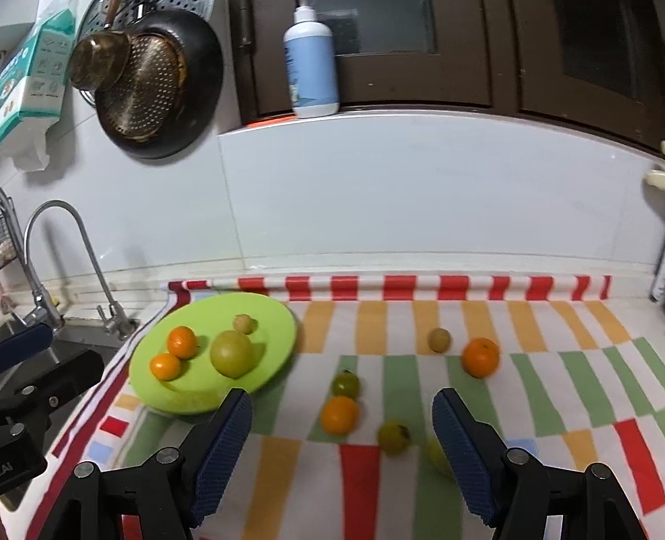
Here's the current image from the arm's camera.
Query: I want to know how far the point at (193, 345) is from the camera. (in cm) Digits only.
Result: 34.6
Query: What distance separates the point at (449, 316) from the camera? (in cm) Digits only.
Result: 38.4
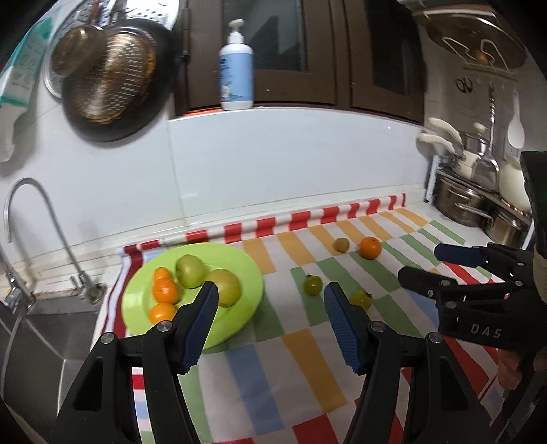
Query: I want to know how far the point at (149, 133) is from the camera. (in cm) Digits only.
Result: 28.3
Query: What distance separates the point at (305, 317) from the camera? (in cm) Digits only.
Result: 25.5
